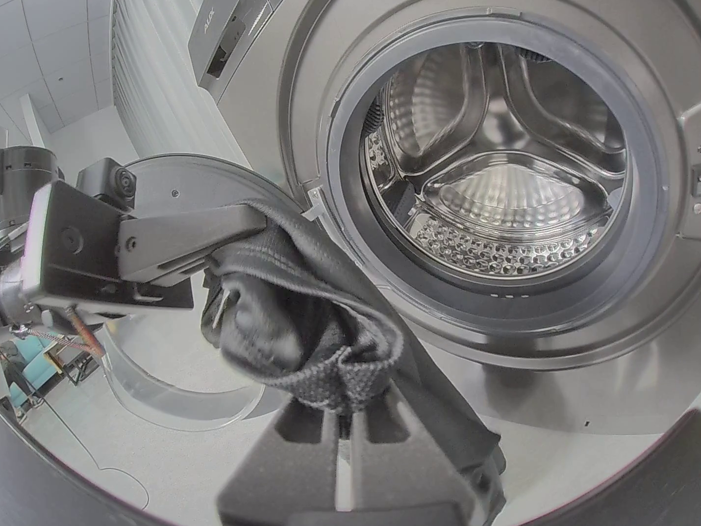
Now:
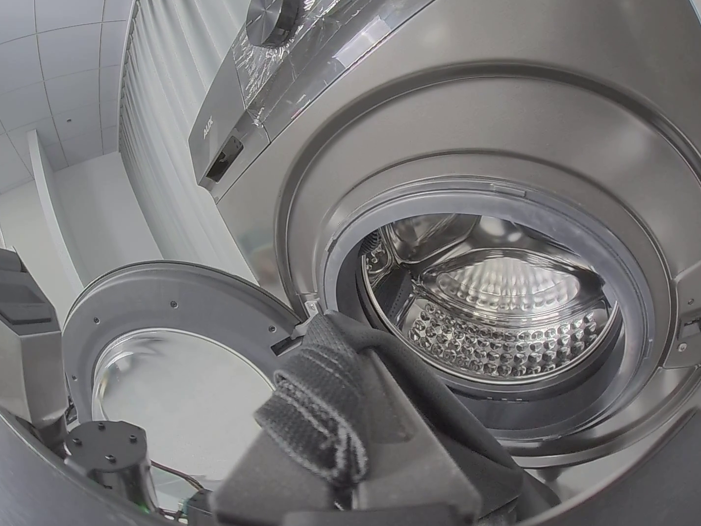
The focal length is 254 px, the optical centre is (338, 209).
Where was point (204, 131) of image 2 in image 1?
[205, 25]
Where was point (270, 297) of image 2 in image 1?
[270, 183]
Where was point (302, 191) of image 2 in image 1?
[304, 60]
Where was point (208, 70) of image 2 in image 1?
[202, 2]
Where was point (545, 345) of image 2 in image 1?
[549, 257]
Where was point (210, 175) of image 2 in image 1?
[211, 72]
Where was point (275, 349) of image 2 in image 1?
hidden
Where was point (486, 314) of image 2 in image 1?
[488, 226]
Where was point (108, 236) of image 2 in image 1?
hidden
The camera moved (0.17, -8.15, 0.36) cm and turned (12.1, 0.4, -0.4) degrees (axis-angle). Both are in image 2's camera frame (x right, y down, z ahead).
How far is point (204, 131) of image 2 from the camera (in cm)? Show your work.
Match in image 1: (205, 25)
Lens distortion: too large to triangulate
Depth by eye ~ 32.6 cm
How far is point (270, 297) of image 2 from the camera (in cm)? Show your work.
Match in image 1: (270, 183)
Lens distortion: small
With the camera's turn undone = (270, 183) rotated by (-12.1, -0.4, 0.4) degrees = (268, 236)
Disparity in y = 236 - 297 = -61 px
Pixels from centre = 236 - 209 = 27 px
Depth = (focal length * move down - pixels from centre * move ahead) / disparity = (254 * (-8.15) - 27 * 0.36) / (-61) = (-2070.1 - 9.72) / (-61) = -2079.82 / (-61) = 34.1 cm
